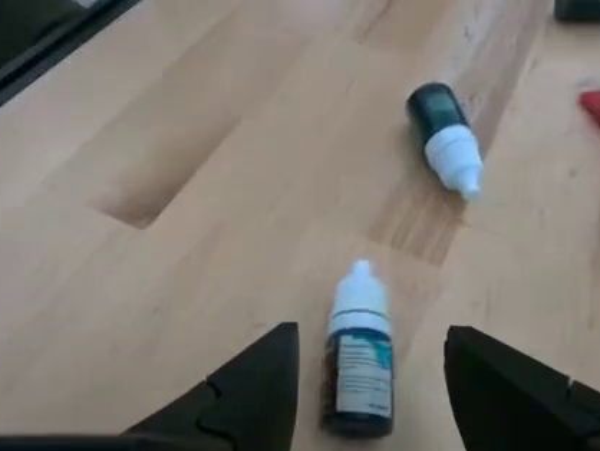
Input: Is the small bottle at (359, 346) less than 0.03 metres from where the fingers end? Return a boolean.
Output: true
